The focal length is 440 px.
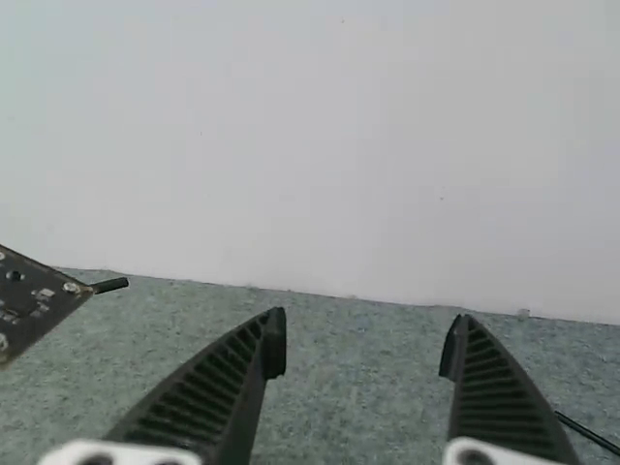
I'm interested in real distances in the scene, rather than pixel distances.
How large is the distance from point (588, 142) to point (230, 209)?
0.378 m

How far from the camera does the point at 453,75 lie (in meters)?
0.419

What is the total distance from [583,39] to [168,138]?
42.0 centimetres

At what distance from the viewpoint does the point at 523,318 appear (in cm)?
49.5

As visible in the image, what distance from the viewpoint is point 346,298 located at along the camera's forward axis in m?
0.516

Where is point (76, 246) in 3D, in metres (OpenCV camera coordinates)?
(-0.306, 0.016, 0.553)

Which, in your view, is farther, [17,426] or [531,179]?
[531,179]

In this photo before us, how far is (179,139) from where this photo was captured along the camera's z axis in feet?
1.576

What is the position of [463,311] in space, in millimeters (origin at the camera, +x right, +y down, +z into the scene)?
(165, 89, 499)

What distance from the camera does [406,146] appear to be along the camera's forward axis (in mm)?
451

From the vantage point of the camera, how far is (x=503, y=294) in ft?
1.637

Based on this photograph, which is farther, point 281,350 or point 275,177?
point 275,177

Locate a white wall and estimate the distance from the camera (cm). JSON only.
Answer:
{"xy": [310, 136], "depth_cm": 46.0}

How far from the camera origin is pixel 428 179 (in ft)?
1.511

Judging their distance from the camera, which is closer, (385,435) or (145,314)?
(385,435)

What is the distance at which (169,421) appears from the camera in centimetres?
8.3

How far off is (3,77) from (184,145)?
0.699ft

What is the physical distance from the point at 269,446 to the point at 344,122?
30.6 centimetres
